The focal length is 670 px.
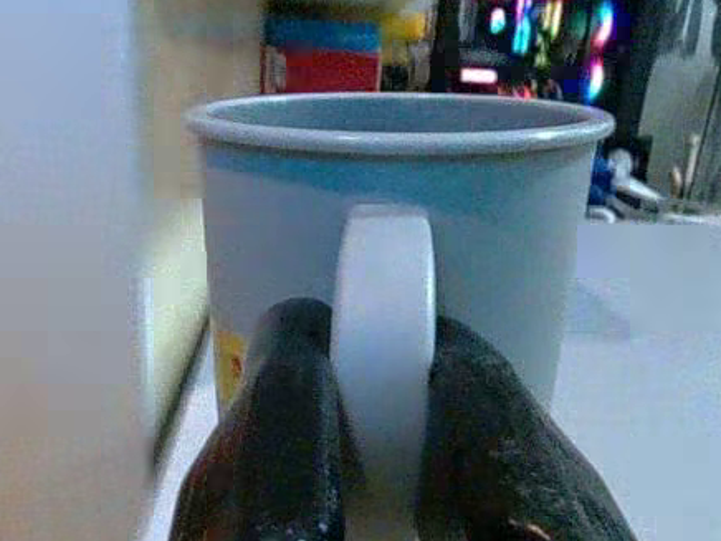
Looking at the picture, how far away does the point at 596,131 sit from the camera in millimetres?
115

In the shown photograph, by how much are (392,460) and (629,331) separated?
0.499 m

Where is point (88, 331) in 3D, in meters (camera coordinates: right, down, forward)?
(-0.127, 0.029, 0.306)

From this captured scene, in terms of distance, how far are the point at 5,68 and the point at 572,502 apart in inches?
11.21

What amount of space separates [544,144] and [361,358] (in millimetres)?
47

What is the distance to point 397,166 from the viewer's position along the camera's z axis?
0.312 feet

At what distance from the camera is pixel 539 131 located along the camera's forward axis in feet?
0.333

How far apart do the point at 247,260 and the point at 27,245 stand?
22.0cm

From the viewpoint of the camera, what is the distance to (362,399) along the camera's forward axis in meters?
0.075

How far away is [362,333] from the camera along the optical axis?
3.03 inches

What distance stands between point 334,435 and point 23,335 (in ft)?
0.947

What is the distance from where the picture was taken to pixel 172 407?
1.204 ft

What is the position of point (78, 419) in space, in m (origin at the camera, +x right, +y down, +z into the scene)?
(-0.139, 0.074, 0.322)

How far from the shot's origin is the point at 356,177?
96 mm

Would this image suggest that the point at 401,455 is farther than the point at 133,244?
No

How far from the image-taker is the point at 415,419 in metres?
0.076

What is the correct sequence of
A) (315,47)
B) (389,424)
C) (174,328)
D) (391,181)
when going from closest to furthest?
(389,424) → (391,181) → (174,328) → (315,47)

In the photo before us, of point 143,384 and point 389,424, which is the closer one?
point 389,424

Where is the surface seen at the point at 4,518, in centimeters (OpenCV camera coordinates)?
(-19.2, 13.4, 34.6)

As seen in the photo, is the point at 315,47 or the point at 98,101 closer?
the point at 98,101

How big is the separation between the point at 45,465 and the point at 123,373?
7.3 centimetres

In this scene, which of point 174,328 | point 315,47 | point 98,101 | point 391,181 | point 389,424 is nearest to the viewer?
point 389,424

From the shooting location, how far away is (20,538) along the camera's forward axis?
350mm
